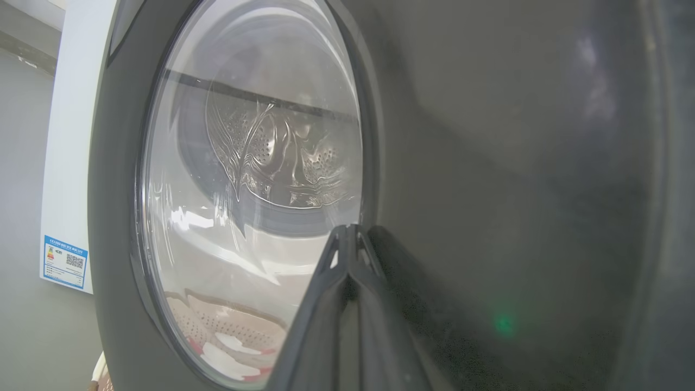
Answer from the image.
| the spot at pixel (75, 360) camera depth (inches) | 17 |
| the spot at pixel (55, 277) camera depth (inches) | 16 |
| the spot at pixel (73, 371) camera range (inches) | 16 |
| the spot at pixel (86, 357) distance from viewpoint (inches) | 17 |
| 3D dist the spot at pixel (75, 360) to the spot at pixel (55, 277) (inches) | 6 |
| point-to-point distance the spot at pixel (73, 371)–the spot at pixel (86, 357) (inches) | 1 |
